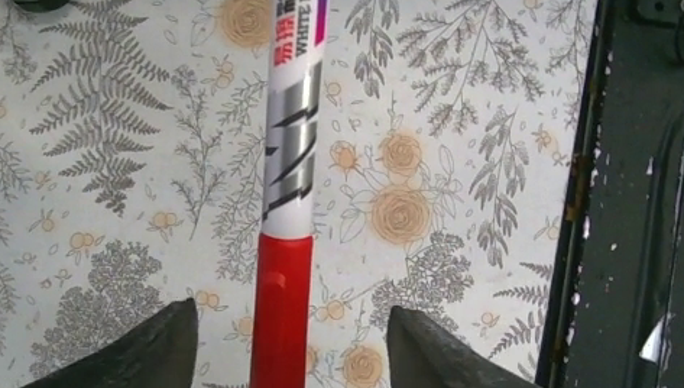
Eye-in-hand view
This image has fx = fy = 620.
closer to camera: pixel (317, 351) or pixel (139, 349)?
pixel (139, 349)

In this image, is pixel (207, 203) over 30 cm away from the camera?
yep

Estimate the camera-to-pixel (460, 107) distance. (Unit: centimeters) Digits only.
44.0

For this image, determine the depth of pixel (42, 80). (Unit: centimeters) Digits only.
43.1

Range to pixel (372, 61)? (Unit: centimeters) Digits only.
44.2

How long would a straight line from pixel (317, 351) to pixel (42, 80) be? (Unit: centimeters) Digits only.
27.1

